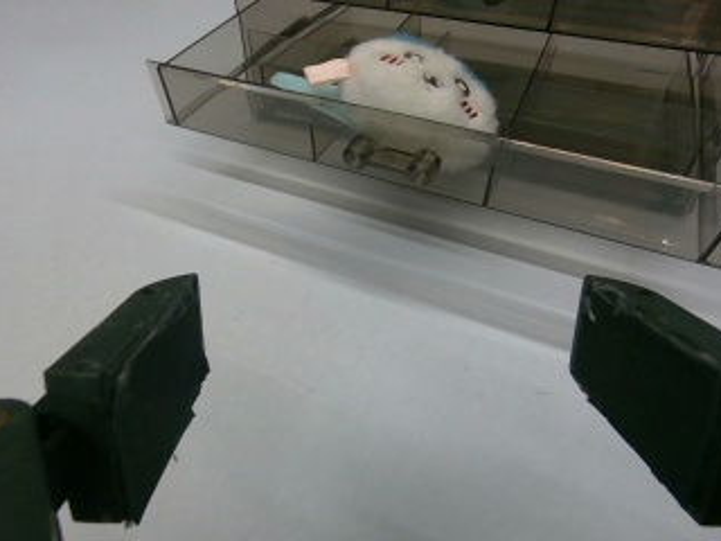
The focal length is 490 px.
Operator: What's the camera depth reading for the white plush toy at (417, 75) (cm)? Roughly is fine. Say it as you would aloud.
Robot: Eighteen centimetres
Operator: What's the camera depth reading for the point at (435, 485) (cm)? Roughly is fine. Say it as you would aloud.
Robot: Fourteen centimetres
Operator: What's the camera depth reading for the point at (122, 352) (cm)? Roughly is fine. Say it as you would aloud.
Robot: Seven centimetres
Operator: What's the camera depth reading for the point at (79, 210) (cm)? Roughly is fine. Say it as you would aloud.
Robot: Twenty-three centimetres
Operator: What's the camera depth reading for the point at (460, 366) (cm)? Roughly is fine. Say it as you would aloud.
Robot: Seventeen centimetres
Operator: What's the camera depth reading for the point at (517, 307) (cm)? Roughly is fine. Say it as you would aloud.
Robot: Nineteen centimetres
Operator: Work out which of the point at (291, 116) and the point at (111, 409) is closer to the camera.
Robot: The point at (111, 409)
